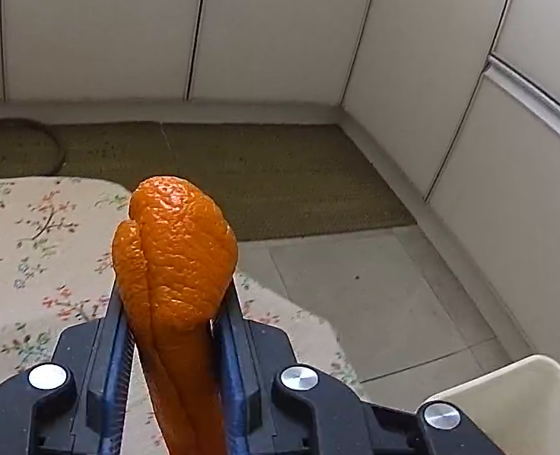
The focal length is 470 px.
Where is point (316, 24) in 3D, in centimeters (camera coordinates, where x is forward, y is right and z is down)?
(97.9, 9.6, -44.4)

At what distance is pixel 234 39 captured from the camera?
935 mm

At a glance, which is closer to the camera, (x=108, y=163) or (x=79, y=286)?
(x=79, y=286)

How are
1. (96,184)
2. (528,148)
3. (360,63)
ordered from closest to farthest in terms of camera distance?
1. (96,184)
2. (528,148)
3. (360,63)

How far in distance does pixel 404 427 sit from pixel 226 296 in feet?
0.169

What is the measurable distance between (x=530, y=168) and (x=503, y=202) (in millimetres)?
81

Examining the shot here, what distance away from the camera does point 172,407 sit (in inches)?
4.11

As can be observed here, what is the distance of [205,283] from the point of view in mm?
104

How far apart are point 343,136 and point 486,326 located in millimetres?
623

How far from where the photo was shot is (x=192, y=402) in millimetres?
103

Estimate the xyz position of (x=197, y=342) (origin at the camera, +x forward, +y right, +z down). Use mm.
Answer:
(100, -17, 25)

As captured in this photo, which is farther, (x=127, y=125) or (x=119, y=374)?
(x=127, y=125)

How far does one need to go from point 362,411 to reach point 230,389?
0.025 meters

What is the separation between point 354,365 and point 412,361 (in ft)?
0.353

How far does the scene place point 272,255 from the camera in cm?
83.2

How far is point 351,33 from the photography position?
1.029m

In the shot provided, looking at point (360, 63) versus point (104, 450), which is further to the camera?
point (360, 63)

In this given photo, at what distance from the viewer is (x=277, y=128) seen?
3.808ft

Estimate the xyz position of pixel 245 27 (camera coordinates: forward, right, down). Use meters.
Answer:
(0.924, -0.061, -0.418)

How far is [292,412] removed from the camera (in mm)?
79

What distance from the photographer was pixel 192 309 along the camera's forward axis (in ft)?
0.330

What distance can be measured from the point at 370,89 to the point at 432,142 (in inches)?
9.48

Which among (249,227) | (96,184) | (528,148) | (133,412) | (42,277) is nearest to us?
(133,412)
